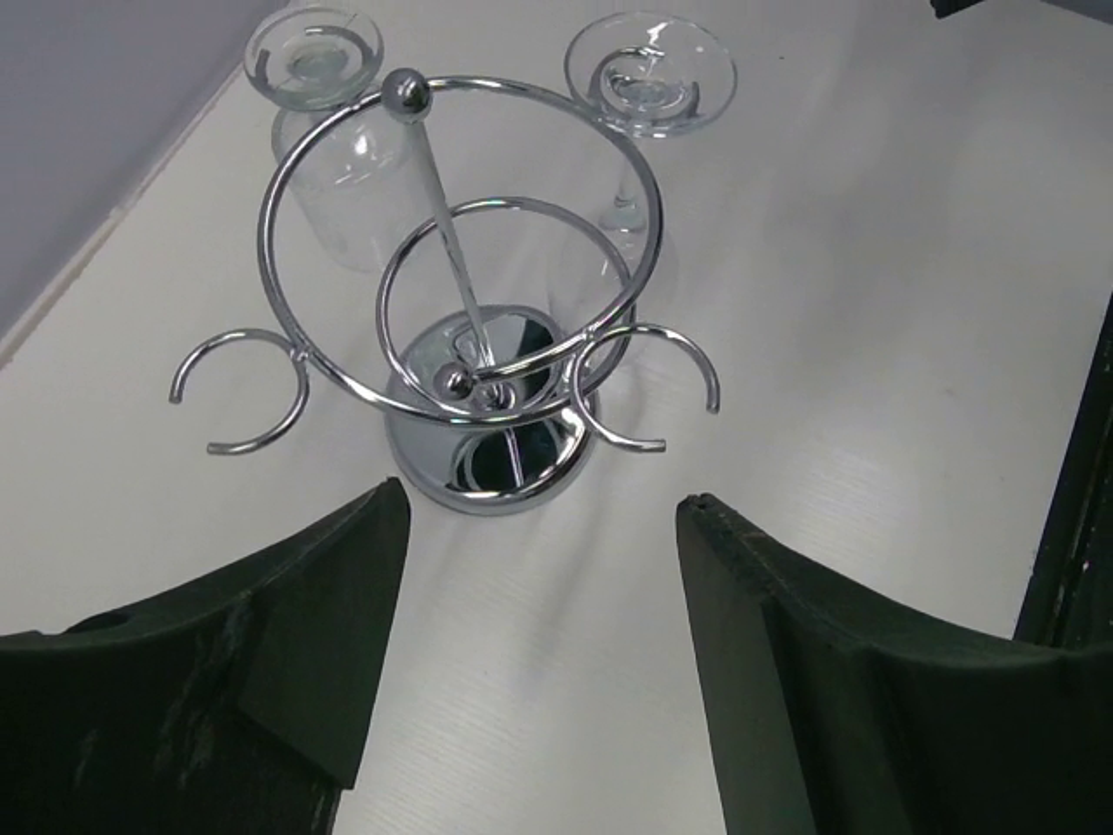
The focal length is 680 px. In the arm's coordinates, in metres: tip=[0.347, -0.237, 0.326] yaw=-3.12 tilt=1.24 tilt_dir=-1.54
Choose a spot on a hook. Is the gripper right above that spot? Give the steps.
Hook: at (639, 329)
Where the gripper would land: (561, 624)
Gap right in the picture ≈ 0.031 m
Gap up in the picture ≈ 0.071 m
Picture right, in the arm's axes = (cos(yaw), sin(yaw)) = (cos(-3.12), sin(-3.12)) = (-1.000, -0.022)
Picture up, in the arm's axes = (-sin(yaw), cos(yaw)) = (0.022, -1.000)
Move = gap right × picture right + gap up × picture up = 0.031 × (-1.000, -0.022) + 0.071 × (0.022, -1.000) = (-0.029, -0.072) m
Target = tip + move = (0.347, -0.237) + (-0.029, -0.072) = (0.318, -0.309) m
Length of the move = √((-0.029)² + (-0.072)²) = 0.078 m
Lined up (within 0.02 m)? 0.078 ≥ 0.02, so no
